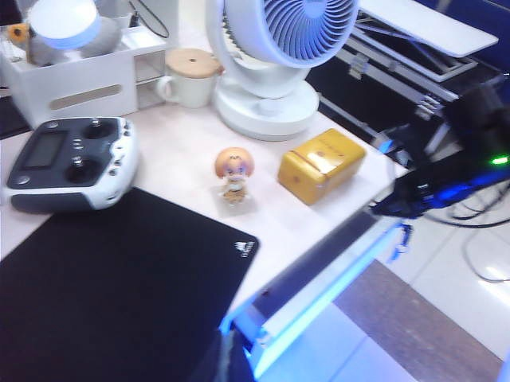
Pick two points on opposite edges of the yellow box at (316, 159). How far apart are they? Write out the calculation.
Real size ≈ 8.8 cm
Endpoints: (305, 143), (336, 186)
Size in pixels = sqrt((336 - 305)^2 + (186 - 143)^2) = 53 px
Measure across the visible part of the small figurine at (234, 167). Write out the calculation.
Real size ≈ 7.8 cm
Endpoints: (229, 148), (243, 198)
Size in pixels = sqrt((243 - 229)^2 + (198 - 148)^2) = 52 px
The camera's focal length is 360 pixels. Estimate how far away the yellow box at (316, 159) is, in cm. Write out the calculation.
Distance = focal length * real size / size in pixels = 360 * 8.8 / 53 = 59.8 cm
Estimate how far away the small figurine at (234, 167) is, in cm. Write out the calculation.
Distance = focal length * real size / size in pixels = 360 * 7.8 / 52 = 54.0 cm
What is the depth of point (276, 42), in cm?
55.3
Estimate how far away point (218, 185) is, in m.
0.584
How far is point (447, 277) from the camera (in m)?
1.472
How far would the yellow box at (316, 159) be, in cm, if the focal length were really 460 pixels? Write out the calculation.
Distance = focal length * real size / size in pixels = 460 * 8.8 / 53 = 76.4 cm
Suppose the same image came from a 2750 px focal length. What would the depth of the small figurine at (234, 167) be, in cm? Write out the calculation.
Distance = focal length * real size / size in pixels = 2750 * 7.8 / 52 = 412.5 cm
